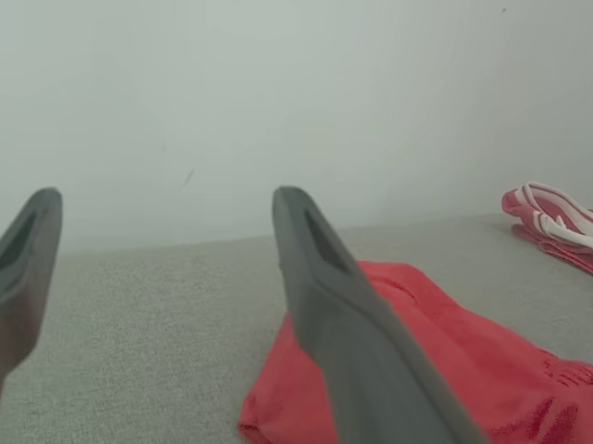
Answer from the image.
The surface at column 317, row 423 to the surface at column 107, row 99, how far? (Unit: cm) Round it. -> ~39 cm
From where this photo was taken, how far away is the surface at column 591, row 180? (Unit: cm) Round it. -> Roughly 90 cm from the viewpoint.
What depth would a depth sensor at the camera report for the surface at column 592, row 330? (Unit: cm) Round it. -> 42 cm.
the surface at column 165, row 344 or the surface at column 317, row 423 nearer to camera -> Looks like the surface at column 317, row 423.
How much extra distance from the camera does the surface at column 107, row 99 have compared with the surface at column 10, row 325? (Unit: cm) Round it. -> Estimated 42 cm.
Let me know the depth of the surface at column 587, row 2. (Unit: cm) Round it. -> Its depth is about 74 cm.
